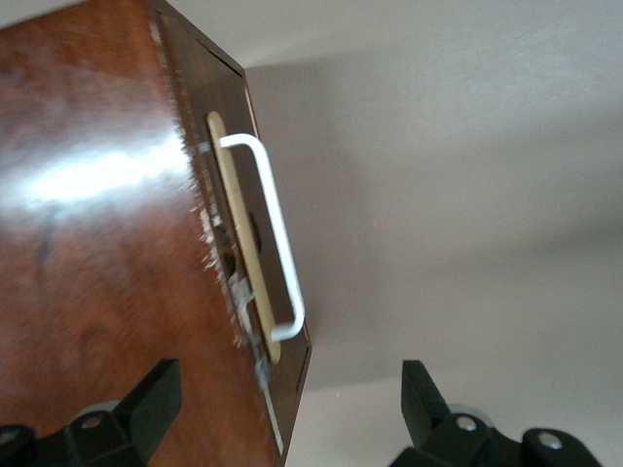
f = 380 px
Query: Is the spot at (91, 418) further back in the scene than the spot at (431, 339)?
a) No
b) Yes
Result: a
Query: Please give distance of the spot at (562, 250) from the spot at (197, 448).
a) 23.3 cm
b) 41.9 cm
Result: b
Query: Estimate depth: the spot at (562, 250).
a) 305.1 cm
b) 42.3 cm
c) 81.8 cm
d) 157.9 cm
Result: b
